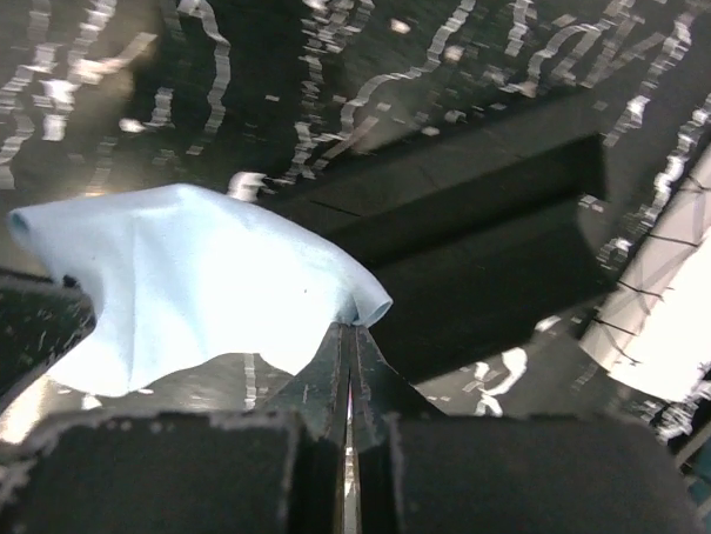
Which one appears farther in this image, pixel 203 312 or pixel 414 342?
pixel 414 342

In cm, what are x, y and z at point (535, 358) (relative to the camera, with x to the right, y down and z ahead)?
(10.7, 5.4, 27.3)

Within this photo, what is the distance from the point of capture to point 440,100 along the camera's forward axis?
0.214m

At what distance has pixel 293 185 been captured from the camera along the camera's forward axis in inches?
8.67

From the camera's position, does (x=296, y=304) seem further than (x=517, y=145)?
No

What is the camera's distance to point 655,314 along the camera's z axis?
23.3cm

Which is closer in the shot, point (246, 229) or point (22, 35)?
point (246, 229)

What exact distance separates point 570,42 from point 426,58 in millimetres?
68

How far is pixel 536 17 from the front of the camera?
0.205 metres

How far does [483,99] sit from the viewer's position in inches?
8.48

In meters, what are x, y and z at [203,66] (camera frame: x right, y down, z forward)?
(-0.065, -0.086, 0.198)

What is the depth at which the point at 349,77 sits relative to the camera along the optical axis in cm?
20.6

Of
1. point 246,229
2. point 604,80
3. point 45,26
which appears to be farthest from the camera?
point 604,80

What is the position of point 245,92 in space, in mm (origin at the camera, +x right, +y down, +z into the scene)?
(-49, -77, 203)

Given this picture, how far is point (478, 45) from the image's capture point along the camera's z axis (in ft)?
0.678

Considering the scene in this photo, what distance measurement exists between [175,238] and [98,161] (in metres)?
0.097

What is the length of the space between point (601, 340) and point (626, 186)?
0.085m

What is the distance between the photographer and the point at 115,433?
0.033m

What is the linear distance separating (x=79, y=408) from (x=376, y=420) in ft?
0.799

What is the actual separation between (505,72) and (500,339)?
12.5cm

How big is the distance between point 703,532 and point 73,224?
0.471 ft

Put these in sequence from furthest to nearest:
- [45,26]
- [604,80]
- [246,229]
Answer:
[604,80] > [45,26] > [246,229]

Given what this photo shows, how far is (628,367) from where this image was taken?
0.241 m
